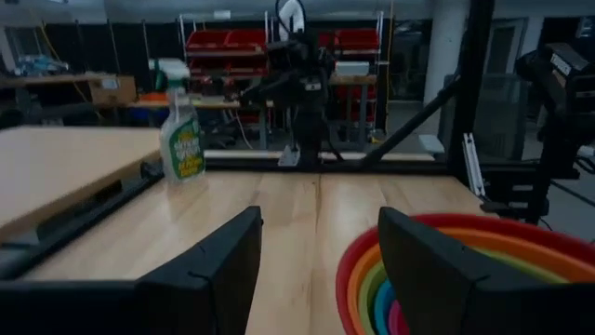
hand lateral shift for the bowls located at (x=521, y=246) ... Right 19.9 cm.
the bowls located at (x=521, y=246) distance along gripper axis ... 14.4 cm.
